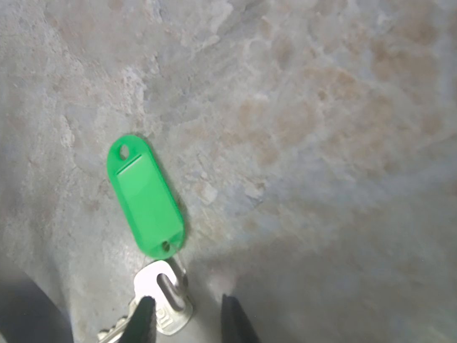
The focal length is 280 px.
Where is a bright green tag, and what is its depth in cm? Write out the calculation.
Location: (135, 176)
Edges: (120, 138), (170, 256)
Span in the image = sqrt((170 - 120)^2 + (256 - 138)^2) = 128 px
Actual span: about 4.8 cm
Depth = focal length * actual span / span in the image = 280 * 4.8 / 128 = 10.5 cm
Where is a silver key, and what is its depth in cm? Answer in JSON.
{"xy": [160, 283], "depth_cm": 10.9}
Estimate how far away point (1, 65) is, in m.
0.153
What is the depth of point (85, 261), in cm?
12.6
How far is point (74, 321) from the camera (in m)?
0.128
